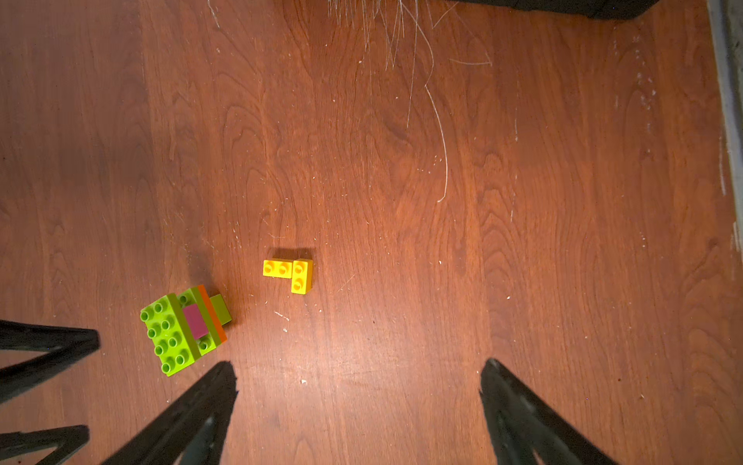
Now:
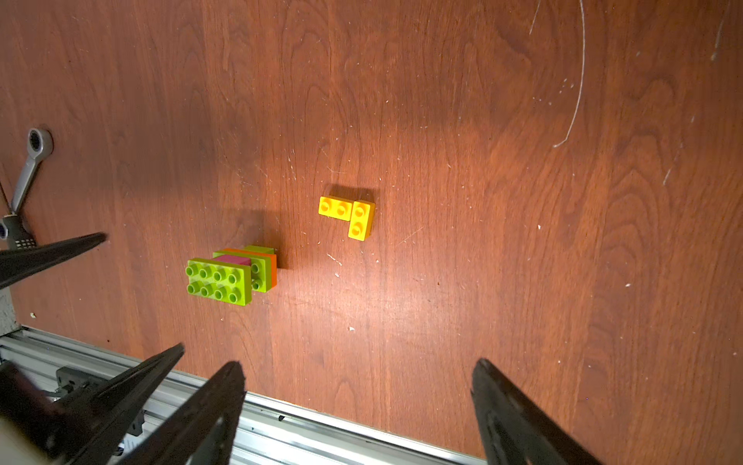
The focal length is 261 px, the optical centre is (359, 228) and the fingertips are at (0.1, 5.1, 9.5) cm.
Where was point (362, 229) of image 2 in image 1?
[302, 283]
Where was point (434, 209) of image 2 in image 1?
[361, 259]
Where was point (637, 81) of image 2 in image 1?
[479, 155]
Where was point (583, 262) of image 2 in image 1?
[475, 284]
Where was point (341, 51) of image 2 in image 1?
[273, 142]
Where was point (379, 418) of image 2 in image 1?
out of view
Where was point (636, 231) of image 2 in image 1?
[503, 256]
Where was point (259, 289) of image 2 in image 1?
[207, 349]
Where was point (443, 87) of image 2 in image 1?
[354, 165]
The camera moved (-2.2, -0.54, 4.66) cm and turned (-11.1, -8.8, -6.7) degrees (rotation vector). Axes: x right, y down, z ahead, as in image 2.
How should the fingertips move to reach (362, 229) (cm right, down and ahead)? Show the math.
In image 1: (302, 283)
Lens distortion: small
With the camera's turn undone = (302, 283) rotated by (11.1, 8.8, 6.7) degrees = (341, 227)
Shift in x = 341 - 362 = -21 px
Pixels from centre = 341 - 359 = -18 px
Depth = (focal length * move right - pixels from centre * move ahead) / shift = (261 * (-2.2) - (-18) * 4.66) / (-21) = (-574.2 - (-83.88)) / (-21) = -490.32 / (-21) = 23.3 cm
Right of the camera = (x - centre x) * depth / focal length = (362 - 359) * 23.3 / 261 = 0.3 cm
Down from the camera = (y - centre y) * depth / focal length = (229 - 228) * 23.3 / 261 = 0.1 cm
From the fingertips = (right, down, depth) - fingertips = (0.3, 0.1, 23.3) - (0.1, 5.1, 9.5) = (0.2, -5.0, 13.8) cm
Would closing now pinch that exact spot? no
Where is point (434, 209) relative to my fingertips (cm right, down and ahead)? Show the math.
In image 1: (361, 259)
Lens distortion: small
With the camera's turn undone = (361, 259) rotated by (11.1, 8.8, 6.7) degrees = (401, 211)
Shift in x = 401 - 434 = -33 px
Pixels from centre = 401 - 359 = 42 px
Depth = (focal length * move right - pixels from centre * move ahead) / shift = (261 * (-2.2) - 42 * 4.66) / (-33) = (-574.2 - 195.72) / (-33) = -769.92 / (-33) = 23.3 cm
Right of the camera ≈ 6.7 cm
Down from the camera ≈ -1.5 cm
From the fingertips = (right, down, depth) - fingertips = (6.7, -1.5, 23.3) - (0.1, 5.1, 9.5) = (6.6, -6.6, 13.8) cm
Would closing now pinch that exact spot? no
